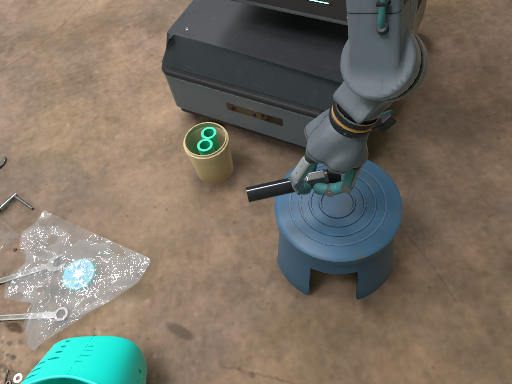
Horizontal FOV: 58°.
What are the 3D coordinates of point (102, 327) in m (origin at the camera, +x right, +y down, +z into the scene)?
(-0.307, 0.271, 0.920)

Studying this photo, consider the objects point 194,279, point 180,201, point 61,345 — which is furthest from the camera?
point 180,201

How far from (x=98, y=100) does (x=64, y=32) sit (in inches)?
13.95

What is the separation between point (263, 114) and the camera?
39.39 inches

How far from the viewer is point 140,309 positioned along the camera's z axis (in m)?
0.931

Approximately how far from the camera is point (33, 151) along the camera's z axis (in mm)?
1197

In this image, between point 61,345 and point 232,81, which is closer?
point 61,345

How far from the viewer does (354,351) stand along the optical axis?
84.0cm

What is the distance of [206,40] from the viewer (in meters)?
0.961

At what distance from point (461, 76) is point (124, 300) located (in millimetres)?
965

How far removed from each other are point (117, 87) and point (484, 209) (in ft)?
3.220

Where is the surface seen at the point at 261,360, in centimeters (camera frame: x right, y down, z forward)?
(1.0, 31.1, 85.0)

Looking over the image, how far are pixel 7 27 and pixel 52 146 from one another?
1.937 feet

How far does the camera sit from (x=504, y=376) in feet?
2.588

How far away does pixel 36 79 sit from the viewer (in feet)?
4.425

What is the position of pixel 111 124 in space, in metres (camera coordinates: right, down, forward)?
(-0.381, -0.178, 1.216)

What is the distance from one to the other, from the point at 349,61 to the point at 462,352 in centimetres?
59.0

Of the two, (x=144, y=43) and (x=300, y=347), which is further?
(x=144, y=43)

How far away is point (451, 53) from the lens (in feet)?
3.963

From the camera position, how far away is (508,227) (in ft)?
3.058

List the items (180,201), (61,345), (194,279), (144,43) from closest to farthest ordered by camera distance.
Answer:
1. (61,345)
2. (194,279)
3. (180,201)
4. (144,43)

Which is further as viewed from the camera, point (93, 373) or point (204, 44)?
point (204, 44)

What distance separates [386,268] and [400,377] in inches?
7.49
